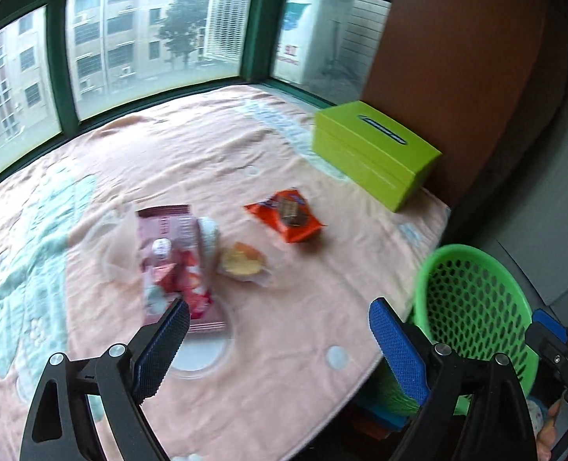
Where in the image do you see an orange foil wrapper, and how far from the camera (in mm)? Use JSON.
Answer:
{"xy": [288, 219], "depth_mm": 286}

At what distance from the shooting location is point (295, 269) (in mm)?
277

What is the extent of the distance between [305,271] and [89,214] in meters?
0.322

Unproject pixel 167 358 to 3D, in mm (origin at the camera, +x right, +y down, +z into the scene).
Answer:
(-46, 51, 78)

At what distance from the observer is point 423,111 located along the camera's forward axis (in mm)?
372

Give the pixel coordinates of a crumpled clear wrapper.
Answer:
(243, 261)

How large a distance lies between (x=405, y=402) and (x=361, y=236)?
26.3 centimetres

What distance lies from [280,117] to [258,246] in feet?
1.304

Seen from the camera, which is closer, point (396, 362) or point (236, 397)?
point (396, 362)

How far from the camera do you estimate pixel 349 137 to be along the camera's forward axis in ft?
1.215

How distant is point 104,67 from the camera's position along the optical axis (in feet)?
1.235

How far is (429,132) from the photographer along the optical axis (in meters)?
0.387

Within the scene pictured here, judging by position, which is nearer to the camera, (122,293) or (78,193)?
(122,293)

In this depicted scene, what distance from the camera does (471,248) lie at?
0.304 metres

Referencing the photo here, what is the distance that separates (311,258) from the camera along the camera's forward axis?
290 mm

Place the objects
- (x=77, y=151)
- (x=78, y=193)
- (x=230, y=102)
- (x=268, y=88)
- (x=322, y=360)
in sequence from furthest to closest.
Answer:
(x=268, y=88) > (x=230, y=102) > (x=77, y=151) > (x=78, y=193) > (x=322, y=360)

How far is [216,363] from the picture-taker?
0.635 feet

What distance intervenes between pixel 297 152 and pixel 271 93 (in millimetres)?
373

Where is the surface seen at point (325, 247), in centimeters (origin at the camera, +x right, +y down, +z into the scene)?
(5.2, 2.1, 30.5)

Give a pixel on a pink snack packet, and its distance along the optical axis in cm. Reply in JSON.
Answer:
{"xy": [173, 259], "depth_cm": 20.6}
